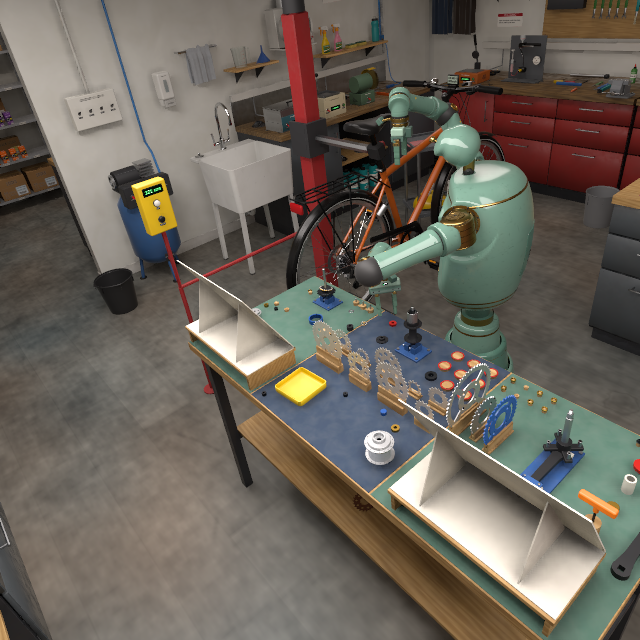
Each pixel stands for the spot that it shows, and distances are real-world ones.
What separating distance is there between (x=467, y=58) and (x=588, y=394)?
4.133 m

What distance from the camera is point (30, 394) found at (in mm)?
3204

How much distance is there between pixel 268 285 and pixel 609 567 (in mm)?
3149

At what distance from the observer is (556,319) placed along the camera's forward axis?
3210mm

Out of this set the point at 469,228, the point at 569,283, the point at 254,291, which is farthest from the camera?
the point at 254,291

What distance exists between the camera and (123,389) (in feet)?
10.296

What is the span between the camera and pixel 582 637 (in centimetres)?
99.9

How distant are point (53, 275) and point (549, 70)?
4.894 meters

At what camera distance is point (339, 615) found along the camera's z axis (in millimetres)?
1906

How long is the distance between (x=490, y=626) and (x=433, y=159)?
4.726 metres

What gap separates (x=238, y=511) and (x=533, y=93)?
4.038 m

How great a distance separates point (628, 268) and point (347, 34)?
3.610 meters

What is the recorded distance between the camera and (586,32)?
4424 mm

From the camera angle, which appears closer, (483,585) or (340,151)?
(483,585)

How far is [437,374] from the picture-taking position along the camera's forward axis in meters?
1.663

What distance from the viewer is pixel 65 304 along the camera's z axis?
13.458 ft

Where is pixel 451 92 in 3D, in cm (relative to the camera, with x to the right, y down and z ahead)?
(67.6, -117.0, 265.7)

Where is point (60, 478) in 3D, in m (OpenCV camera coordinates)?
(-1.312, 0.801, 2.611)

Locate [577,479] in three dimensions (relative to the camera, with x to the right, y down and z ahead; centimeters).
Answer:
(64.1, 39.7, 128.6)

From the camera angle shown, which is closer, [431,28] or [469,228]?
[469,228]

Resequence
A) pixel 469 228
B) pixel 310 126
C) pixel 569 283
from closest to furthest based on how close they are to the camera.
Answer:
pixel 469 228 → pixel 310 126 → pixel 569 283

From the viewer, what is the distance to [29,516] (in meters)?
2.439

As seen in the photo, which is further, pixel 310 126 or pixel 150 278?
pixel 150 278
